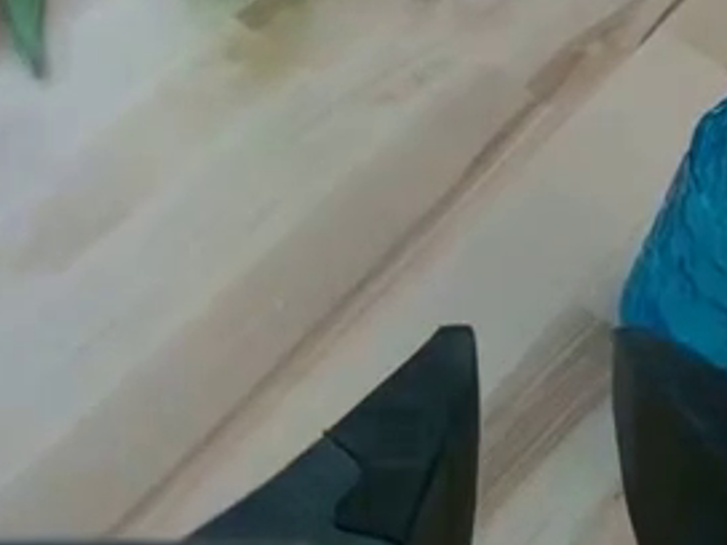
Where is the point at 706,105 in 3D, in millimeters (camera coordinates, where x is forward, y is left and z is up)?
(316, -132, 64)

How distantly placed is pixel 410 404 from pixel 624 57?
28.3 centimetres

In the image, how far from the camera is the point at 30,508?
0.25 meters

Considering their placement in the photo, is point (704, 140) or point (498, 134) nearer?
point (704, 140)

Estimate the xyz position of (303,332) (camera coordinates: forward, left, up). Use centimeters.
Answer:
(27.2, 1.7, -1.8)

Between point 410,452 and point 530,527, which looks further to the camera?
point 530,527

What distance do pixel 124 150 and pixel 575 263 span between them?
159mm

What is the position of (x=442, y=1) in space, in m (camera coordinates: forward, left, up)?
(0.345, -0.032, 0.111)

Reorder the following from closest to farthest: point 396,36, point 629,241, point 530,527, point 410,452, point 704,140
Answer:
point 410,452
point 704,140
point 530,527
point 629,241
point 396,36

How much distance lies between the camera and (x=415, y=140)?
0.31 metres

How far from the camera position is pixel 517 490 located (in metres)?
0.25

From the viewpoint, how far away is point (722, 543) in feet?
0.23

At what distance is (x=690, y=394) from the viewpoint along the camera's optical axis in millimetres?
82

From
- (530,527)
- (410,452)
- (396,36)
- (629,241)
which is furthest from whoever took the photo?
(396,36)

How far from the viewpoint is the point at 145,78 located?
0.33 m

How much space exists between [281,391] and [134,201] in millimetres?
86

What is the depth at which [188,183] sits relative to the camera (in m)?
0.30

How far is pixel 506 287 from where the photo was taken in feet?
0.91

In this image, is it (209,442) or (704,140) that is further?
(209,442)

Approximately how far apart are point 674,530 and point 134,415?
203 mm

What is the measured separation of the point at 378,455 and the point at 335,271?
0.693ft

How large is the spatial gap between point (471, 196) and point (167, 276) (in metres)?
0.10

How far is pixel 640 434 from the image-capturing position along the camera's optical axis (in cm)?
9.2
